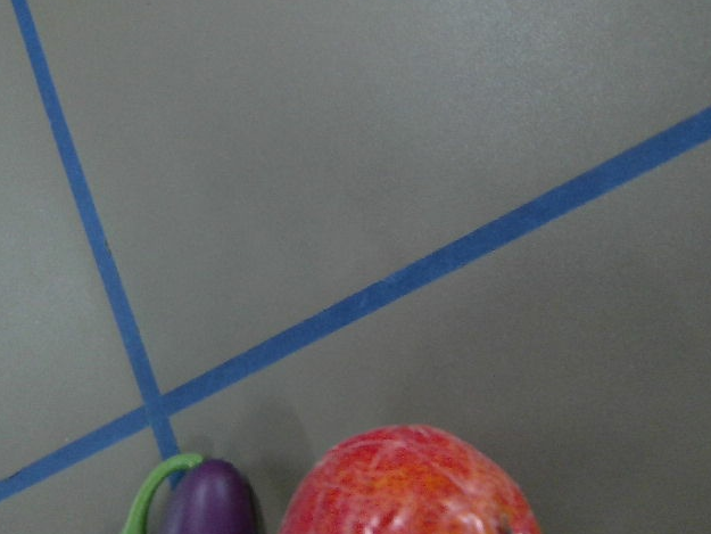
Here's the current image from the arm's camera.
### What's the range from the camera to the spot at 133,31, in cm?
26.6cm

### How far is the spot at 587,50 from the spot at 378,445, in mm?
158mm

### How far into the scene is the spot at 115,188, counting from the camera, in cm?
25.9cm

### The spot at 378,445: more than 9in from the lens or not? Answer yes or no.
No

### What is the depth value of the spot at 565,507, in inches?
7.0in

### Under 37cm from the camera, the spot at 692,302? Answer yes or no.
Yes

